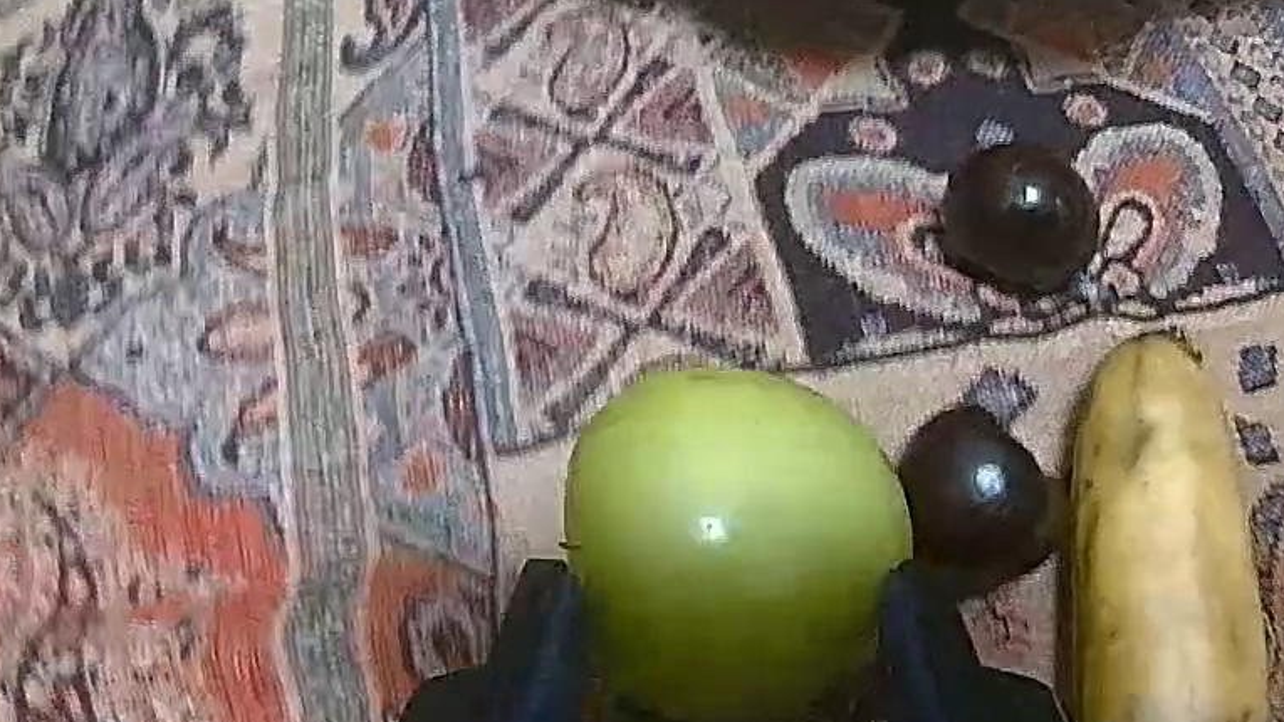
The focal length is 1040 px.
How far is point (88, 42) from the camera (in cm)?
21.1
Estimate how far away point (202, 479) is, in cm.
16.3
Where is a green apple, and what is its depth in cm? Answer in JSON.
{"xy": [737, 526], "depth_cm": 11.4}
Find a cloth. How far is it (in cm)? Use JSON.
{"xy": [260, 163], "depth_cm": 19.3}
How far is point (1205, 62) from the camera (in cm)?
21.1
